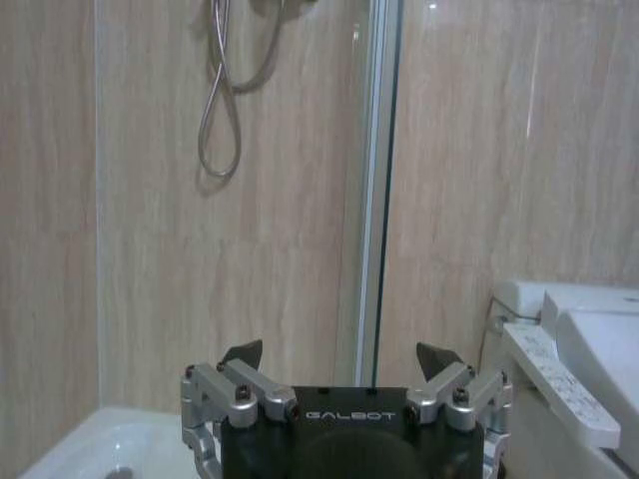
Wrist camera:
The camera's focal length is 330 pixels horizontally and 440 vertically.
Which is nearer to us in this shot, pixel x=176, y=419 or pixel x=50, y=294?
Pixel x=50, y=294
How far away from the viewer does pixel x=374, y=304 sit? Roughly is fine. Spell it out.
Sixty-one centimetres
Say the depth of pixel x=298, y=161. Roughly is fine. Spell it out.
Ninety-eight centimetres
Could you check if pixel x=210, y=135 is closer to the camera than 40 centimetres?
No
